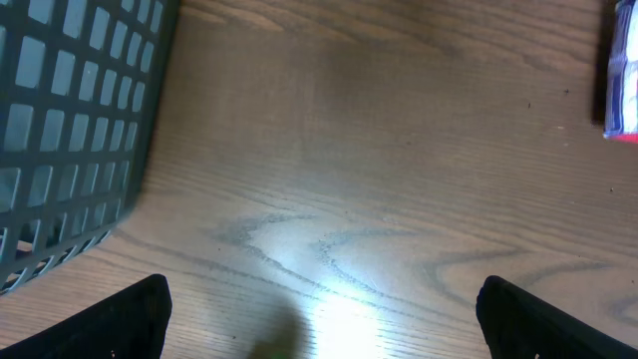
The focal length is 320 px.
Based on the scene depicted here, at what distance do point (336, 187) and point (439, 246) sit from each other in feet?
0.401

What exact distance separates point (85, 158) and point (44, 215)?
4.8cm

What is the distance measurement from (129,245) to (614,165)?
0.512m

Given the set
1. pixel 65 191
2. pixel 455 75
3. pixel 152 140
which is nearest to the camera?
pixel 65 191

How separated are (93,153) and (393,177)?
0.264 meters

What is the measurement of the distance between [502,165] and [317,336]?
26.4 cm

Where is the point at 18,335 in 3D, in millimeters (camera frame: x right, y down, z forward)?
(-347, 178, 369)

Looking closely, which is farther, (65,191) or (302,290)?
(302,290)

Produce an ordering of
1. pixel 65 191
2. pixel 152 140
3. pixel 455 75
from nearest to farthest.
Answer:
pixel 65 191
pixel 455 75
pixel 152 140

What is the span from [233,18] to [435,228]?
30.0 cm

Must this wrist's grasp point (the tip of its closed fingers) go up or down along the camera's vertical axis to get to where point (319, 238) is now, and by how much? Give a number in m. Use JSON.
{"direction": "down", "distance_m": 0.028}

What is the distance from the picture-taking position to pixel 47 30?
180 mm

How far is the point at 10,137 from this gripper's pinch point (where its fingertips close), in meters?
0.194

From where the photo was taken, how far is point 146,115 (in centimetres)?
31.4

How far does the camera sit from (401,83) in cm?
32.6

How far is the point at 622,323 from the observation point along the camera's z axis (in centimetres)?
32.7

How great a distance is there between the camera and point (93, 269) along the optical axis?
14.10 inches

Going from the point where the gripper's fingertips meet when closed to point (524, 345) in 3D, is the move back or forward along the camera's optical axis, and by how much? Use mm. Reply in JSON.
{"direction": "back", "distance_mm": 18}

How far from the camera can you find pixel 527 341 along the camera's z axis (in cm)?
7.5

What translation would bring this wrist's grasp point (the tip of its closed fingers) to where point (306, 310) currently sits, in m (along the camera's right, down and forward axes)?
(-0.015, 0.106, 0.251)

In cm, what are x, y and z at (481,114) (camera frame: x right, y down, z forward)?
(16.1, -6.6, 32.3)

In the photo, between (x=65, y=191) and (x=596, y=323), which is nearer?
(x=65, y=191)

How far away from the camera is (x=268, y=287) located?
347 mm

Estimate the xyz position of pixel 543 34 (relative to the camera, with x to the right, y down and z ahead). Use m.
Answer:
(0.219, -0.143, 0.315)

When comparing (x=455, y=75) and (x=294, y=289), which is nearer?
(x=455, y=75)

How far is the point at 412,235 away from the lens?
0.335 meters

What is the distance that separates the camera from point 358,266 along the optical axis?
340 mm
